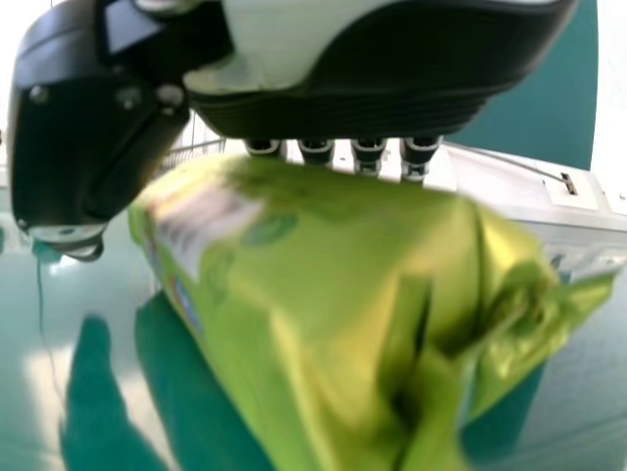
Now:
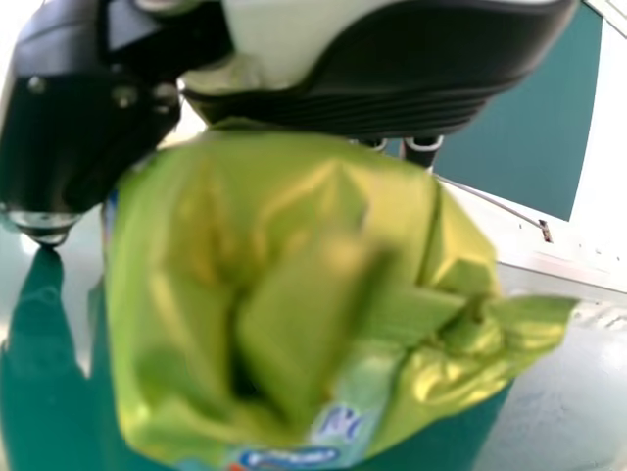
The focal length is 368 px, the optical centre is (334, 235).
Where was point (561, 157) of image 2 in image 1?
[573, 107]
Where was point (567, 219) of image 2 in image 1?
[588, 167]
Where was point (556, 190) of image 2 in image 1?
[574, 140]
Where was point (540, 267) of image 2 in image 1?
[568, 220]
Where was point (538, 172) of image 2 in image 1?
[553, 125]
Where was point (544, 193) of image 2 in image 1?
[561, 146]
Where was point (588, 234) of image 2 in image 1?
[610, 180]
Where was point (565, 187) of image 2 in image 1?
[582, 137]
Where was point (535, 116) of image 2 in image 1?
[541, 70]
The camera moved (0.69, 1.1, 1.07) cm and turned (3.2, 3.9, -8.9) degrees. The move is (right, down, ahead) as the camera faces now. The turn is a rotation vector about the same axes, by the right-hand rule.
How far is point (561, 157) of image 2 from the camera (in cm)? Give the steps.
In image 1: (573, 107)
Lens distortion: too large to triangulate
Estimated depth ≈ 60.9 cm
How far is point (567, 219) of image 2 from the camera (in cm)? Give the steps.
In image 1: (588, 167)
Lens distortion: too large to triangulate
Estimated depth ≈ 63.8 cm
